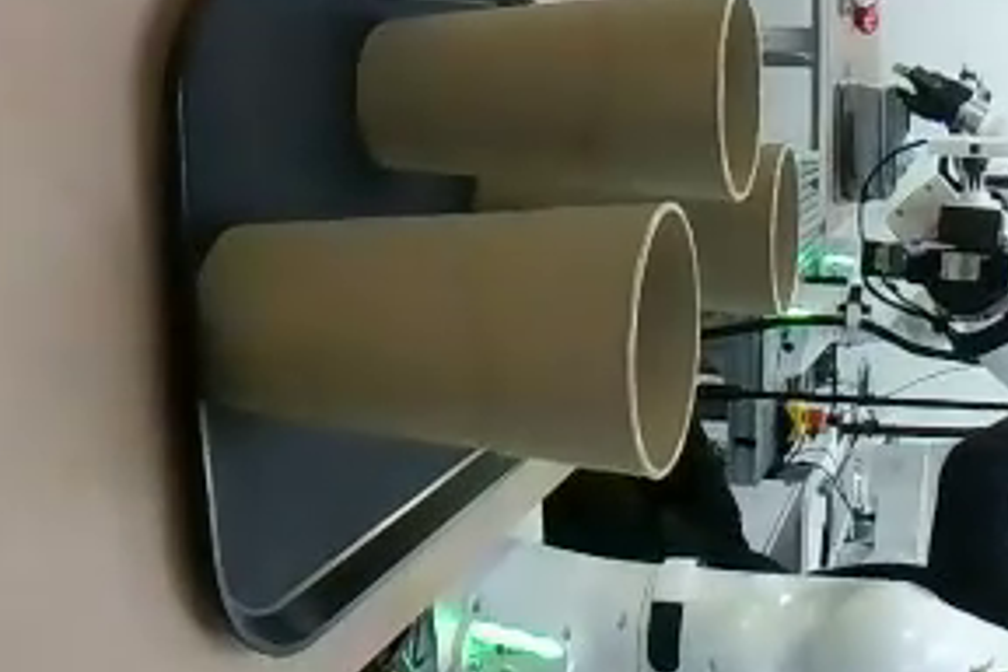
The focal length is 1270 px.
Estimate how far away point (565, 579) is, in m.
0.96
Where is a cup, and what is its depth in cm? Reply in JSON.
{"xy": [505, 334], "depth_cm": 36.8}
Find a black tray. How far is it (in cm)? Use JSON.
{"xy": [302, 512], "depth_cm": 47.8}
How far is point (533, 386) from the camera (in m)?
0.37
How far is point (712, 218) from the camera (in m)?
0.58
